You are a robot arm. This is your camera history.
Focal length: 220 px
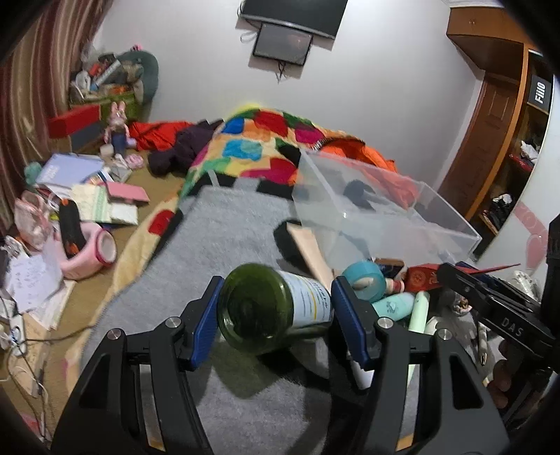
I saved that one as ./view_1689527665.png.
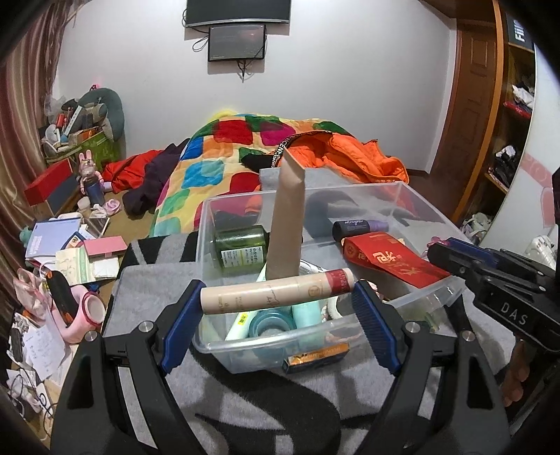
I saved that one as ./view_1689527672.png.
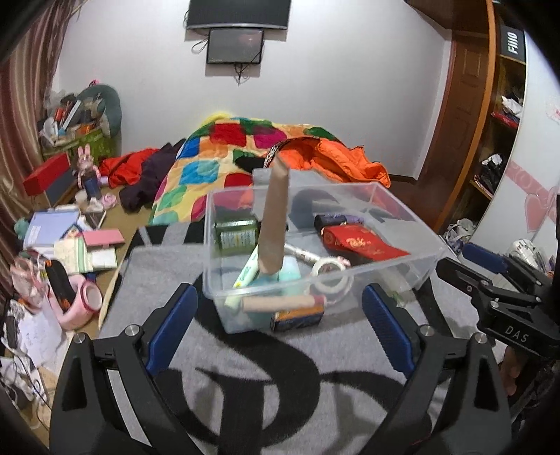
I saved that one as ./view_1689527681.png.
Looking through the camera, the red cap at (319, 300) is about 7.1 inches away.
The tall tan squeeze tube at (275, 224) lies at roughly 7.2 inches from the camera.
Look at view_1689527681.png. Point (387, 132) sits 71.4 inches from the camera.
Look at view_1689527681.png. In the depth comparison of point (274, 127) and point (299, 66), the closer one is point (274, 127).
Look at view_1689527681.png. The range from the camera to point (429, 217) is 67.3 inches.
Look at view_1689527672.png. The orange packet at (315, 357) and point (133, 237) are 29.2 inches apart.
